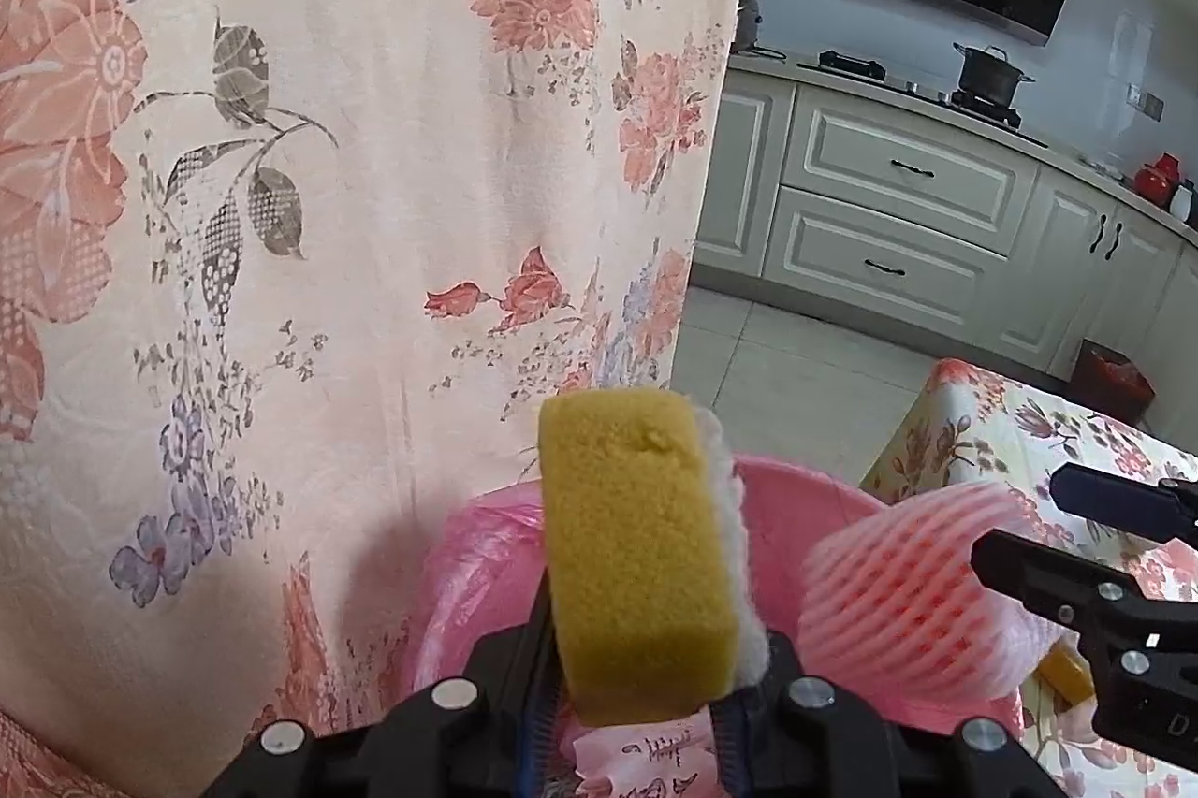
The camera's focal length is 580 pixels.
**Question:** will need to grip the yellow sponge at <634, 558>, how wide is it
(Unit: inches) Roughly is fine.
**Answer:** approximately 1 in

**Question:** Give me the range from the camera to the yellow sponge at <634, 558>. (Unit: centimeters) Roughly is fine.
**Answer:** approximately 8 cm

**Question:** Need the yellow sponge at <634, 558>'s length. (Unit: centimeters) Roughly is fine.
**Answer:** approximately 5 cm

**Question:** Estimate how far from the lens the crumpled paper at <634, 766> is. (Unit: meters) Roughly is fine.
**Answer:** approximately 0.23 m

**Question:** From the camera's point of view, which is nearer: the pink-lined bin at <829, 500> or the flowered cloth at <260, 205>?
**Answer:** the flowered cloth

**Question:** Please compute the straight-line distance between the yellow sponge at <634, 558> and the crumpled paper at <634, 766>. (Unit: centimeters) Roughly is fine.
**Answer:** approximately 20 cm

